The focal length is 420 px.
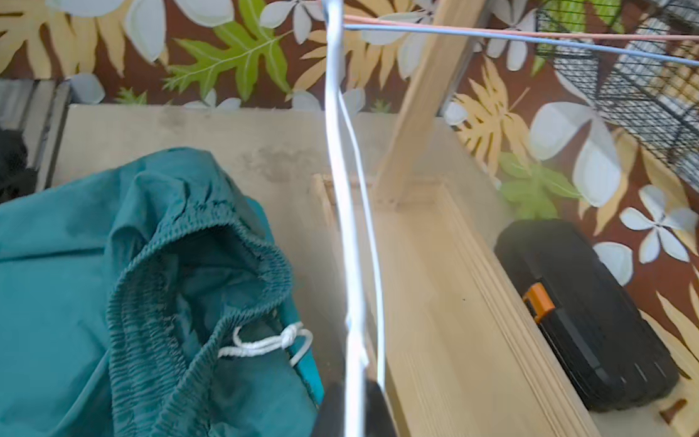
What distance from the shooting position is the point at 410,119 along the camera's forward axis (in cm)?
54.4

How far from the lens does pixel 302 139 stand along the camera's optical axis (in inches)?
29.35

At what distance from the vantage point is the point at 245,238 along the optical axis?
0.332 m

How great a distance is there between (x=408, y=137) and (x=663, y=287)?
0.387 metres

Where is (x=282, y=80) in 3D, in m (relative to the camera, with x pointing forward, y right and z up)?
(0.808, -0.134, 0.256)

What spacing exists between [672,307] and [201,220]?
60.1cm

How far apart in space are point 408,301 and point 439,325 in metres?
0.047

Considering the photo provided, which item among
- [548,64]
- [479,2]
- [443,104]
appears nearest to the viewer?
[479,2]

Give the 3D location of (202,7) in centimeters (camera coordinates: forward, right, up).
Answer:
(65.7, -24.1, 32.4)

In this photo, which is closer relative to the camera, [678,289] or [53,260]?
[53,260]

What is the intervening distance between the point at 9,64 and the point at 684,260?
0.995 metres

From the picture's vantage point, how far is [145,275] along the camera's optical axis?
1.014 ft

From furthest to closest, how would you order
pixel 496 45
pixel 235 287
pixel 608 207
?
pixel 496 45, pixel 608 207, pixel 235 287

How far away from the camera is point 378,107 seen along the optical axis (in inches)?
36.75

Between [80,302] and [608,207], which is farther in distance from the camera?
[608,207]

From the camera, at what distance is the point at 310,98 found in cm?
86.1

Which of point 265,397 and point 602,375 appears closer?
point 265,397

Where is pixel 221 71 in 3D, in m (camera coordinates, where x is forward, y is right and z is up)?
(0.753, -0.236, 0.255)

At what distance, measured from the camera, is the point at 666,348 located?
0.558m

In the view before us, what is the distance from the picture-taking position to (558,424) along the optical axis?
0.504 m

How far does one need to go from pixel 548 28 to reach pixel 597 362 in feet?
1.614

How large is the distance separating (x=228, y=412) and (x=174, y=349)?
0.056 meters

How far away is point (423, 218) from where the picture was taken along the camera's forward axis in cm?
68.4
